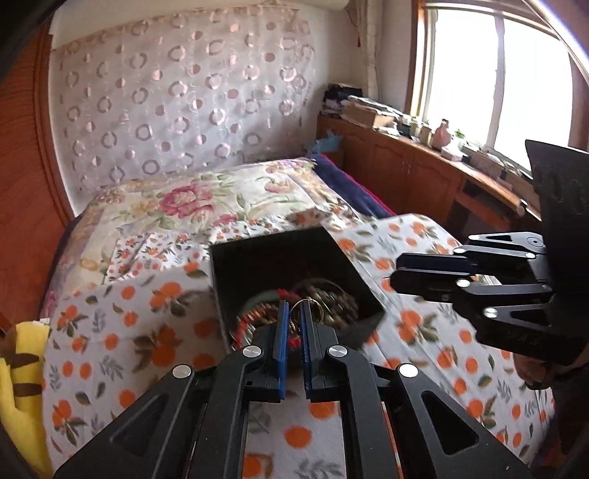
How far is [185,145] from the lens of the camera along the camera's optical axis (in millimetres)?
1612

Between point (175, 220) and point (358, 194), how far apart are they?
0.837 m

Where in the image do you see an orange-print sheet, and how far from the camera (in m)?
[423,324], 0.220 m

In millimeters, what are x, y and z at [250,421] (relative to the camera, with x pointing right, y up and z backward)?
(-36, -139, -143)

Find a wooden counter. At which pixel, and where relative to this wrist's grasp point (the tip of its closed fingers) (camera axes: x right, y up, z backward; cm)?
(423,162), offset (79.6, 58.1, -103.0)

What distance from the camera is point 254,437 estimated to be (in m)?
0.132

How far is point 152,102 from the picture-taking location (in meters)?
1.233

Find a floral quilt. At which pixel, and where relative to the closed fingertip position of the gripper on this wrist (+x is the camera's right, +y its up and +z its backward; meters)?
[191,203], offset (-0.454, 0.245, -0.788)

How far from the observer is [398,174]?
4.509ft

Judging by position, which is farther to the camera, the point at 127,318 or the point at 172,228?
the point at 172,228

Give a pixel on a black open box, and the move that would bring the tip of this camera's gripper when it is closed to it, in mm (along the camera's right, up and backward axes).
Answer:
(279, 258), offset (-16, 27, -118)

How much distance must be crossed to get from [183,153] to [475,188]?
84.16 inches

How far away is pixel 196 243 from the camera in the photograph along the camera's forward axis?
27.16 inches

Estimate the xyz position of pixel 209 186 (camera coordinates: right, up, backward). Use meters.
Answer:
(-0.420, 0.316, -1.033)

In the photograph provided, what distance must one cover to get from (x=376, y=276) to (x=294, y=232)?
0.121m

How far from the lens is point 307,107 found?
6.035 ft

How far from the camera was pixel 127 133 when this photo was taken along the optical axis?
127.2 centimetres

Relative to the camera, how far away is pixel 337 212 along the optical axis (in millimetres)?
833

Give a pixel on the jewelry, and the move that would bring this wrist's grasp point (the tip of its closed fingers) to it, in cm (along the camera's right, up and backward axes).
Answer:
(334,304), offset (3.6, -1.4, -6.6)

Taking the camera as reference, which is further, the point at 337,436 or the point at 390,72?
the point at 390,72

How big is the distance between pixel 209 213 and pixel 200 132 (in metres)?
1.202

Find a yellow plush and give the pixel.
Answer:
(22, 375)
